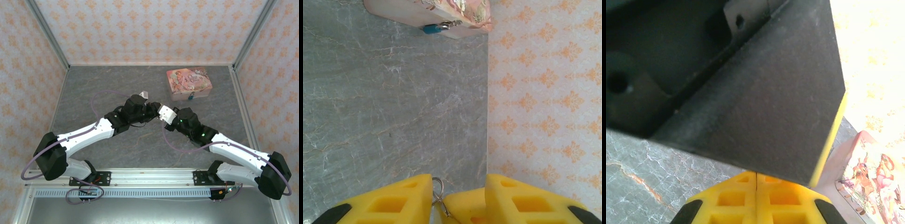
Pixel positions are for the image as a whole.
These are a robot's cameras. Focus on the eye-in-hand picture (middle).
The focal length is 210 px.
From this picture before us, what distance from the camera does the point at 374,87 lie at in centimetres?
29.3

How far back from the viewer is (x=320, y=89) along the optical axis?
23.5 cm

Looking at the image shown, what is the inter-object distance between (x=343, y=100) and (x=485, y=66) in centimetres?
44.2

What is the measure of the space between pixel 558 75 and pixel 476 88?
25.1cm

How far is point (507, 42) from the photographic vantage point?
2.243ft

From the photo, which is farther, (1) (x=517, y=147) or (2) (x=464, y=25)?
(1) (x=517, y=147)

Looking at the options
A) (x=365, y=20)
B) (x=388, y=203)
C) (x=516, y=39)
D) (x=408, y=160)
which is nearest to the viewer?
(x=388, y=203)

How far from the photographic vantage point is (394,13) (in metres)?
0.293

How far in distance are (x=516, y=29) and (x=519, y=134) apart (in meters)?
0.343

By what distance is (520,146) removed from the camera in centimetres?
64.5

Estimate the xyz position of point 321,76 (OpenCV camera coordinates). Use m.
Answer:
(-0.150, -0.041, 0.236)

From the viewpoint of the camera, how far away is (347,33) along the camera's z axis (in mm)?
260

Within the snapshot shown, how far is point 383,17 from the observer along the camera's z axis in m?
0.306

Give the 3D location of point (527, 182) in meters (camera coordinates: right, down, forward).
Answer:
(0.229, 0.215, 0.627)

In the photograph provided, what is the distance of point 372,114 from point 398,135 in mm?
58

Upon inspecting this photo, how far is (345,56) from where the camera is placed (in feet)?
0.846

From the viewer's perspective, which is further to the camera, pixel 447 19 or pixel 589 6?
pixel 589 6
